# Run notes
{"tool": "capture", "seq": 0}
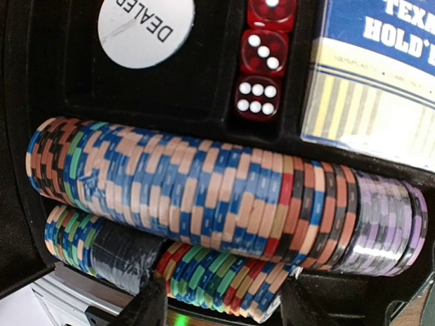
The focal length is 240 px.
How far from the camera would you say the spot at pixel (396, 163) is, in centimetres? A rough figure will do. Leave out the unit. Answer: 7
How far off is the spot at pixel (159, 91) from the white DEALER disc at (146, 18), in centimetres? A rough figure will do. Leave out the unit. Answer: 3
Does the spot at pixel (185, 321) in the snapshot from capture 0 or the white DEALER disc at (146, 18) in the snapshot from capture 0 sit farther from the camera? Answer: spot at pixel (185, 321) in the snapshot from capture 0
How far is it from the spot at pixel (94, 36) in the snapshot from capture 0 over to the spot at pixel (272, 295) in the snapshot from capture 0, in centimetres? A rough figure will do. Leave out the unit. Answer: 14
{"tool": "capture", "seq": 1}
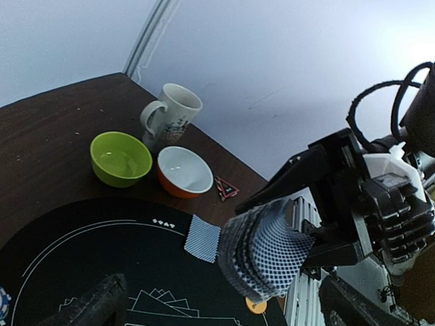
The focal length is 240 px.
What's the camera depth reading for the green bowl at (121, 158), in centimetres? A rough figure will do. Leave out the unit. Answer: 42
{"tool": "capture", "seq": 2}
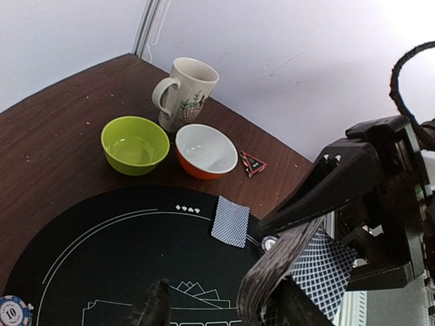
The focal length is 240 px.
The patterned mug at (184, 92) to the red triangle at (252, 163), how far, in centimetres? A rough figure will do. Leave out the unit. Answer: 22
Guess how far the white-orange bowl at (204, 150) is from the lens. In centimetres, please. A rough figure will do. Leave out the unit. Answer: 46
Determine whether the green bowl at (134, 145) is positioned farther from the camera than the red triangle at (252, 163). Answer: No
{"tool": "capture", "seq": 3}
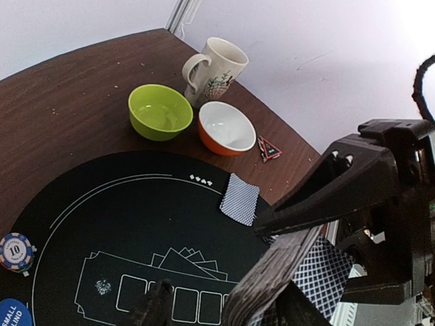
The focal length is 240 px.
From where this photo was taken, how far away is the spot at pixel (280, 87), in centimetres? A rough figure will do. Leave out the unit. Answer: 66
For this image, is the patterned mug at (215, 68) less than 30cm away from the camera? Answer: No
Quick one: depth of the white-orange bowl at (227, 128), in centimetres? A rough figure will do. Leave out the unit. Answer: 47
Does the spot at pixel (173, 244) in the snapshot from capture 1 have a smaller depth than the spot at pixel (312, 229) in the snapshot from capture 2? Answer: No
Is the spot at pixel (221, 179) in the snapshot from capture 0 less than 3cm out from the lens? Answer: No
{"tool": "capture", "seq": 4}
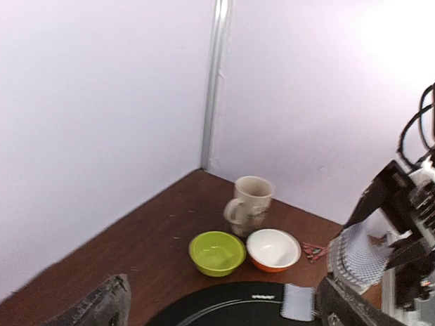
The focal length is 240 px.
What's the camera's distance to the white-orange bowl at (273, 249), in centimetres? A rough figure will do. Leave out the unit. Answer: 52
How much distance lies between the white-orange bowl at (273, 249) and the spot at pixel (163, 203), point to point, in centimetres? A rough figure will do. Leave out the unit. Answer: 34
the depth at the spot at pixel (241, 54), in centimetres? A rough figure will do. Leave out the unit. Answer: 72
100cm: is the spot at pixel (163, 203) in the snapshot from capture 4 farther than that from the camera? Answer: No
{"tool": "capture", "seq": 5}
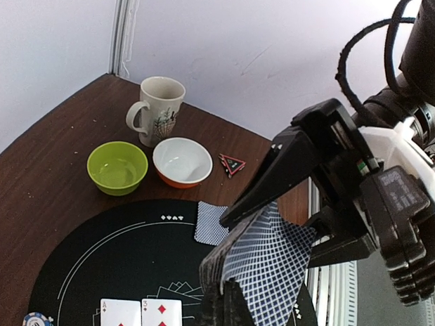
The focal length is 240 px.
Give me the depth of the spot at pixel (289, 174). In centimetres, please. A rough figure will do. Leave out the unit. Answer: 13
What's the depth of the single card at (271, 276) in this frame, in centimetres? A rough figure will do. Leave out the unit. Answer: 11
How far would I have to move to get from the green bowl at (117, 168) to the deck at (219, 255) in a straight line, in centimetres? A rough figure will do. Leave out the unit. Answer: 39
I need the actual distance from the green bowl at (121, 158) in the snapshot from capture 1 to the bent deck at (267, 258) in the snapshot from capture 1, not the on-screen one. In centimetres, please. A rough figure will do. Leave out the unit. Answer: 37
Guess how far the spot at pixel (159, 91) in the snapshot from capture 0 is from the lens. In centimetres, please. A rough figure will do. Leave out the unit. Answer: 10
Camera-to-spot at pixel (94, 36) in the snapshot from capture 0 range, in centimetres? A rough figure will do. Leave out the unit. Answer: 9
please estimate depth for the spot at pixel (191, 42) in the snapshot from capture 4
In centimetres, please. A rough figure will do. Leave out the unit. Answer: 64
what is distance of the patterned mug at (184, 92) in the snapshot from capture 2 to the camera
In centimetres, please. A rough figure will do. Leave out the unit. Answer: 41
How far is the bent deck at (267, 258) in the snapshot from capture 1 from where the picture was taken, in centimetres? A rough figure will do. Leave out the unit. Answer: 12
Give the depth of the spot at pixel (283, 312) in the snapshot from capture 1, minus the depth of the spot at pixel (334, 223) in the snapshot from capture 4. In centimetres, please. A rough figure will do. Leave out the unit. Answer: -29
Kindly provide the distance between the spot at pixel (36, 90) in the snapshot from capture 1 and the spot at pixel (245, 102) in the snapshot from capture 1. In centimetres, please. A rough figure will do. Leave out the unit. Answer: 57
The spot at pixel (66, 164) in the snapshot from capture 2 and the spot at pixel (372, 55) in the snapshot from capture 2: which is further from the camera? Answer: spot at pixel (372, 55) in the snapshot from capture 2
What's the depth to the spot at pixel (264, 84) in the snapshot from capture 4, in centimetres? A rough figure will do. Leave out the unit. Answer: 71
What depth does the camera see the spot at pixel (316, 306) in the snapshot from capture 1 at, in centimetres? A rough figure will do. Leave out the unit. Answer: 43
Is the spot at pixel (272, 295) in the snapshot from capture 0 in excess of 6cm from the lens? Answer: Yes
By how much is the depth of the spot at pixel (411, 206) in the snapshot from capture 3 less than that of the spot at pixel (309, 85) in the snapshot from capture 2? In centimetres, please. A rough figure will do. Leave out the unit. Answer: 51
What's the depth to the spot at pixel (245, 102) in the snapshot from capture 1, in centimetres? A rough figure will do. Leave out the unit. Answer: 69
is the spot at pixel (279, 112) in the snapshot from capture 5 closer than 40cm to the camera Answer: No
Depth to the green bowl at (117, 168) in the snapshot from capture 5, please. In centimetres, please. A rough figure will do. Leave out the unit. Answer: 44
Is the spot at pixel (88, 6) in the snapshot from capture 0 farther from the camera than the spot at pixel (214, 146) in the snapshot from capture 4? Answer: No
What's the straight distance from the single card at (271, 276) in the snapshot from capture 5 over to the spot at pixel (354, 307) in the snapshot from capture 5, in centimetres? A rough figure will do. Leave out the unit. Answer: 45
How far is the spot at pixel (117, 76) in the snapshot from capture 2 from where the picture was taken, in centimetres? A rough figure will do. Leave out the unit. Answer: 54
